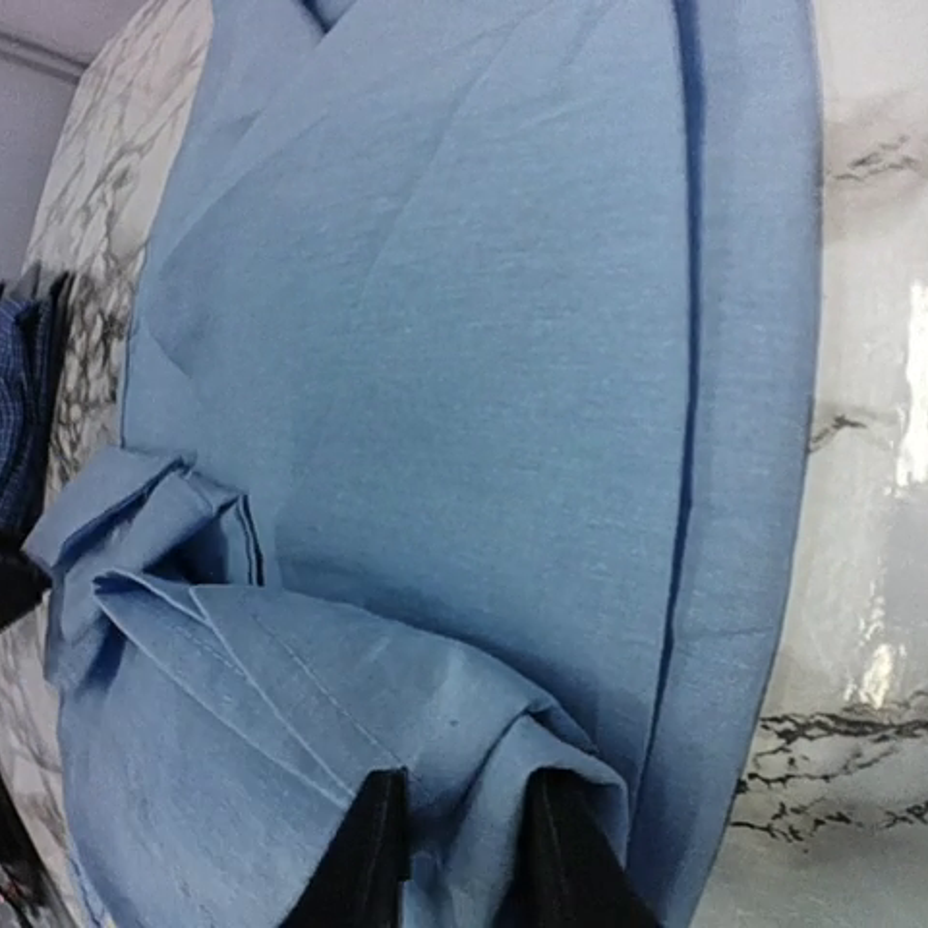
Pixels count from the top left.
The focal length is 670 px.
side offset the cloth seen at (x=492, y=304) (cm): 0.8 right
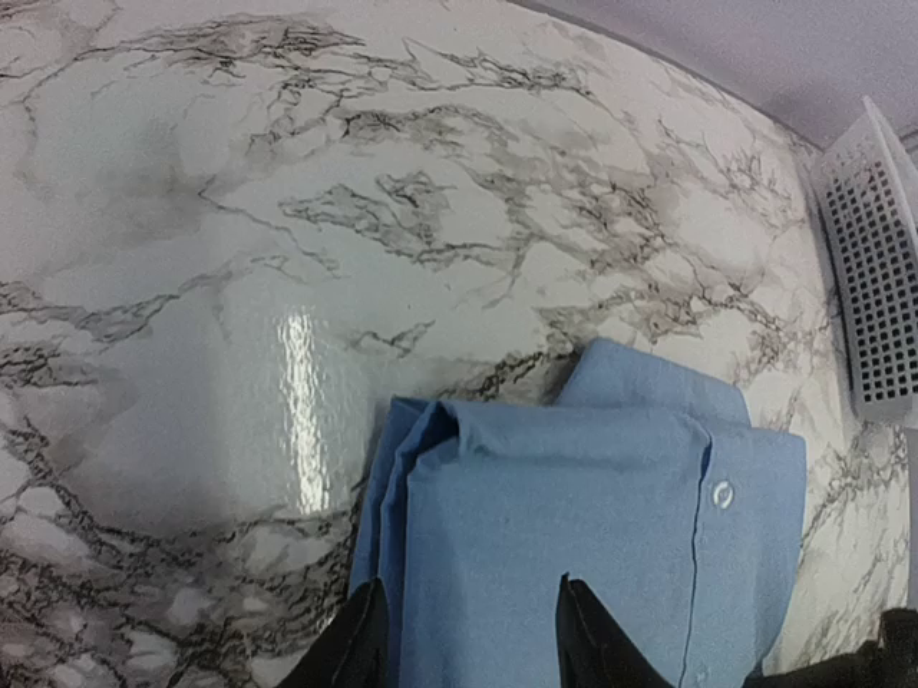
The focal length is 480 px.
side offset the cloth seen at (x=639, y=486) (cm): 7.4 right
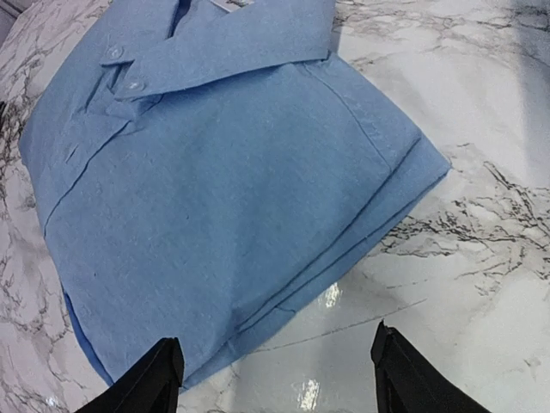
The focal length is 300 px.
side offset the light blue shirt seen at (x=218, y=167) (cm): 2.4 left
